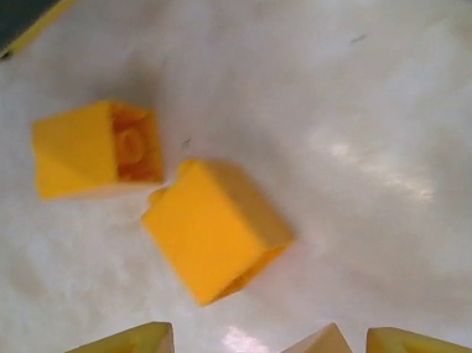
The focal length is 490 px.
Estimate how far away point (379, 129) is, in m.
0.17
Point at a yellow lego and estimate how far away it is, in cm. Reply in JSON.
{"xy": [212, 222], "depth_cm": 16.0}
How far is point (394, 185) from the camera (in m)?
0.17
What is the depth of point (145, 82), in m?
0.21
